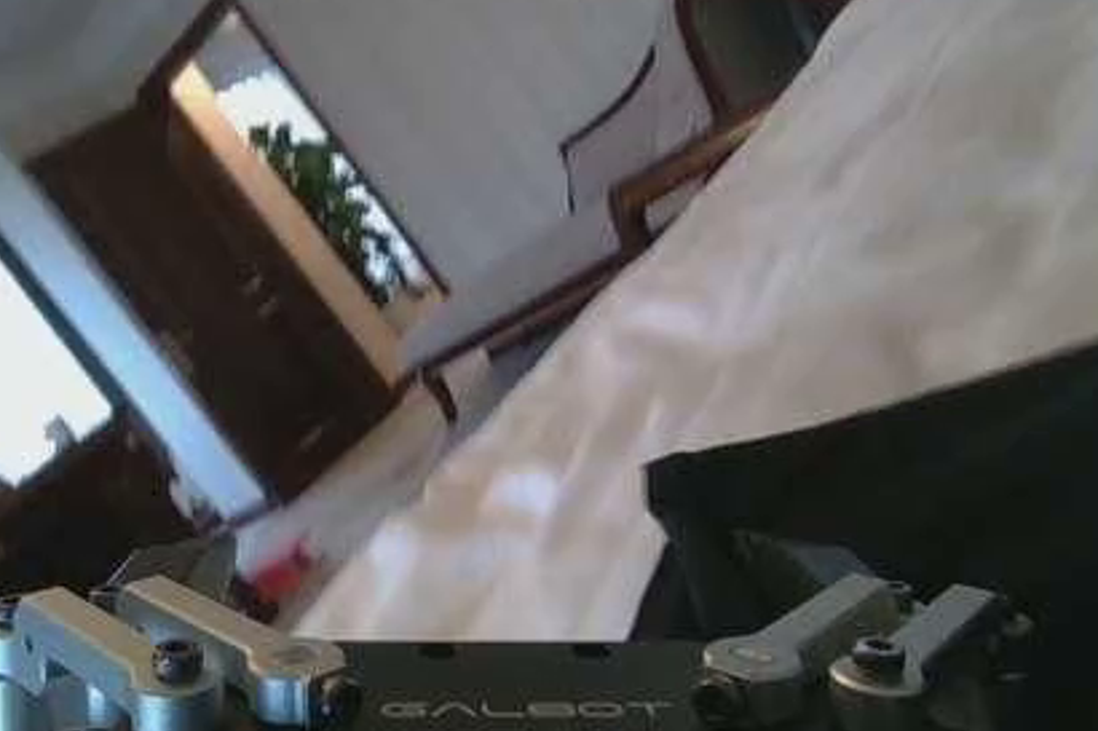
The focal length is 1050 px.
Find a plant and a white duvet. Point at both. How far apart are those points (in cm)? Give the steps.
Plant: pixel (322, 180), depth ≈ 513.6 cm
White duvet: pixel (1035, 148), depth ≈ 42.9 cm
Offset in the image plane ≈ 99.3 cm
Depth offset = 513.6 - 42.9 = 470.7 cm
Straight-line distance = √(offset in the image plane² + depth offset²) = √(99.3² + 470.7²) = 481.1 cm
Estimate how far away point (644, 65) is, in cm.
380.4
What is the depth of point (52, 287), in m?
4.946
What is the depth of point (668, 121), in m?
3.365
